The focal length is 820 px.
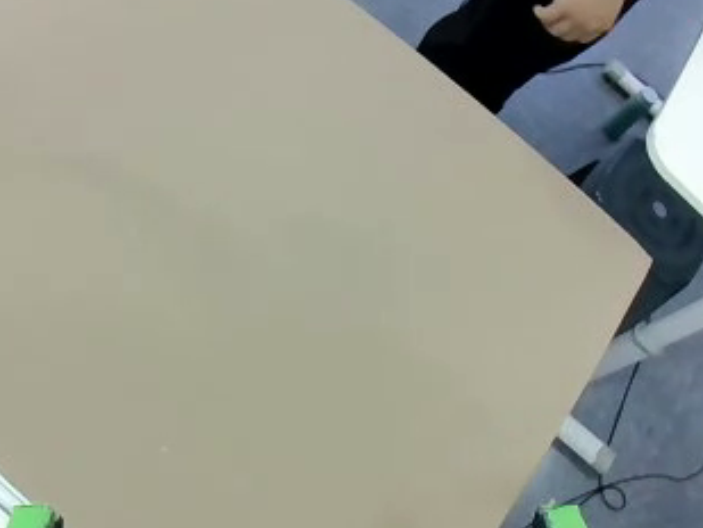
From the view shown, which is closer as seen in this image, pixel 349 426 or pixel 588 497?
pixel 349 426

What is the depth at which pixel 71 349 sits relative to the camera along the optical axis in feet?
2.131

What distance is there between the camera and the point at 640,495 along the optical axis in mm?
1785

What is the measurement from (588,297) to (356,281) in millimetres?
253

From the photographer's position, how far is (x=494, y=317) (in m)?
0.785

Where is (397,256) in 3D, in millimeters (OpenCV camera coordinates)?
(43, -8, 775)

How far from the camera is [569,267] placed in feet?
2.741

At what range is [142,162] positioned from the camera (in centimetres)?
73.0

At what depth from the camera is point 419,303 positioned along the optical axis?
2.508ft

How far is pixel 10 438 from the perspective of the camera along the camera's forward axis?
0.608 metres

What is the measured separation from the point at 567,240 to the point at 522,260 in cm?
6.6

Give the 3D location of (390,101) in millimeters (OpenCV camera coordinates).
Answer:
(41, -167, 839)

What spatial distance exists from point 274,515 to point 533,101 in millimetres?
1668

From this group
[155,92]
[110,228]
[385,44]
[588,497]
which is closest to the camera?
[110,228]

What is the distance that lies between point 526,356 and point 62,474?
1.439ft

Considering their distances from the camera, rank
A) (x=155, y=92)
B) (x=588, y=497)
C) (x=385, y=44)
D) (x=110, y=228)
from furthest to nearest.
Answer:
(x=588, y=497), (x=385, y=44), (x=155, y=92), (x=110, y=228)

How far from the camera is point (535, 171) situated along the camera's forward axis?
0.865m

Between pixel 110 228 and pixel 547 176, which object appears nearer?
pixel 110 228

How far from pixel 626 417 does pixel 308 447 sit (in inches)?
53.68

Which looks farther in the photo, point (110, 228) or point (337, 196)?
point (337, 196)

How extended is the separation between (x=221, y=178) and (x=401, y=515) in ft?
1.120

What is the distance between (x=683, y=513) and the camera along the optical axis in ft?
5.914

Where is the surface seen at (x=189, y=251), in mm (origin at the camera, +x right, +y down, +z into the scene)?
(-141, -11, 713)
